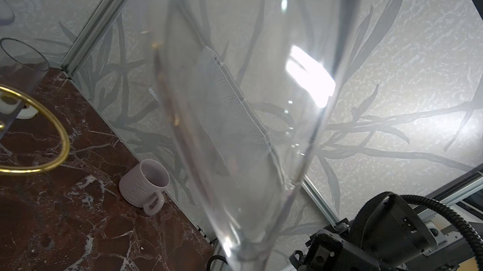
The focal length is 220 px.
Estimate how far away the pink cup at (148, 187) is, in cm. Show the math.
Real size ≈ 11.6 cm
Edges: (130, 169), (163, 202)
Apparent size = √((163 - 130)² + (202 - 169)²) = 47 px
Distance = focal length × real size / apparent size = 220 × 11.6 / 47 = 54.3 cm
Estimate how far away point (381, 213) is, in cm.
21.6
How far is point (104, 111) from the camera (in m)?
0.75
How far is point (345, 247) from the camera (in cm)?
16.2
